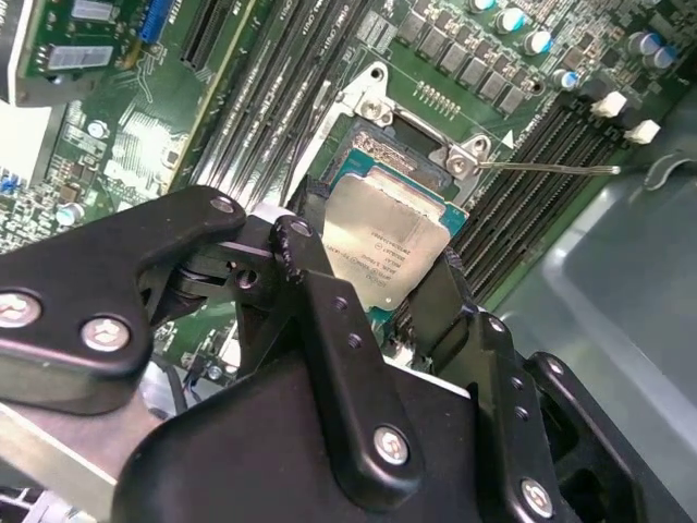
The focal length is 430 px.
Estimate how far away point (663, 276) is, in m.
0.162
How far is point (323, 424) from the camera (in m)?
0.069
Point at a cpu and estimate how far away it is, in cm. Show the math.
Pixel: (387, 234)
Edges: (325, 202), (429, 268)
Span in the image = √((429 - 325)² + (268 - 202)²) = 123 px
True span ≈ 4.3 cm
Distance = focal length × true span / span in the image = 430 × 4.3 / 123 = 15.0 cm
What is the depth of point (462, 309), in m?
0.129
